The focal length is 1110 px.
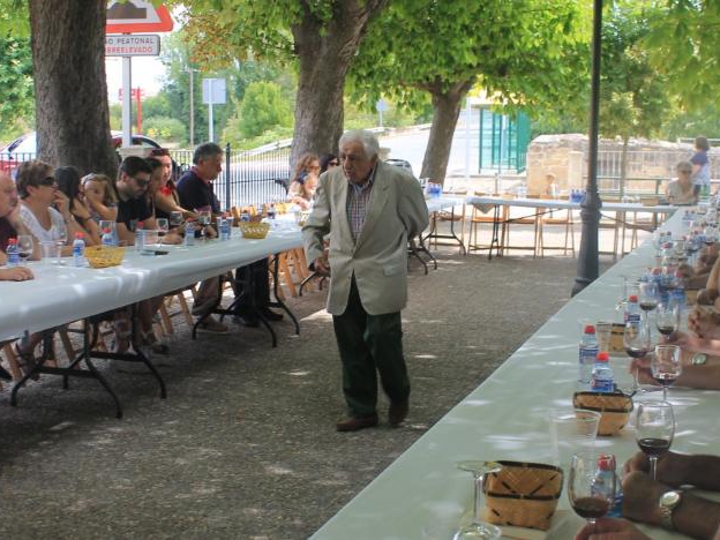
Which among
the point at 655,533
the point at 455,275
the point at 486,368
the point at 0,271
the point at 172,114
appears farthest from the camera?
the point at 172,114

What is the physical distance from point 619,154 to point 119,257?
64.4ft

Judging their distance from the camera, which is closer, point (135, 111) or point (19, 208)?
point (19, 208)

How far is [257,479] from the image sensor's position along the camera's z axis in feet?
18.8

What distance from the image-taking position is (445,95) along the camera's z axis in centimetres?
1934

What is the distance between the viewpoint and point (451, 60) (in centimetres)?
1797

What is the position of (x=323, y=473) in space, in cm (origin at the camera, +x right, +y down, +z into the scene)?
(-19, 108, 588)

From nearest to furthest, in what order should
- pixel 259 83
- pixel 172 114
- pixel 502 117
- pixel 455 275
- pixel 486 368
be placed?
pixel 486 368, pixel 455 275, pixel 502 117, pixel 259 83, pixel 172 114

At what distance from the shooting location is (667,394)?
4.10 m

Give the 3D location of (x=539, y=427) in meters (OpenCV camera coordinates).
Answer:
(0.58, 0.51, 3.65)

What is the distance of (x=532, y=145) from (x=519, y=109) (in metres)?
5.75

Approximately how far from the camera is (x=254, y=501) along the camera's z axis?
17.7ft

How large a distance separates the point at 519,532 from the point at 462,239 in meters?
14.1

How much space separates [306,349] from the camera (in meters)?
9.18

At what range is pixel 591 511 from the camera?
2.48 m

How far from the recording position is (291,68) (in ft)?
57.5

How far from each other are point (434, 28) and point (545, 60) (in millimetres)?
2405

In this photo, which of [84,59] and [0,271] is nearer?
[0,271]

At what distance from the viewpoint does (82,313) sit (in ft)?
21.3

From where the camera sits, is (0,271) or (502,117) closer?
(0,271)

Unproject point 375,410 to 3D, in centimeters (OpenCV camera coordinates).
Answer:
(9, 86, 682)

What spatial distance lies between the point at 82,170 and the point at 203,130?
48764mm

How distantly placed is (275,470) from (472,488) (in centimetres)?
310
